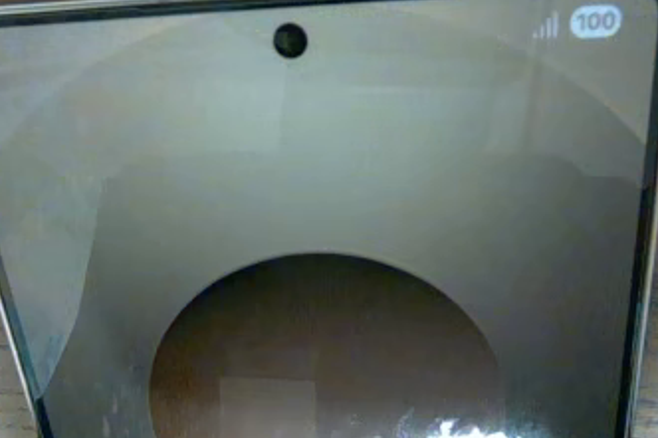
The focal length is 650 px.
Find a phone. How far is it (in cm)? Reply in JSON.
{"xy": [314, 181], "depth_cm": 7.2}
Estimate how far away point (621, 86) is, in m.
0.070
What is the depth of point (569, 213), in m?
0.074
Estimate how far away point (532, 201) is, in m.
0.074
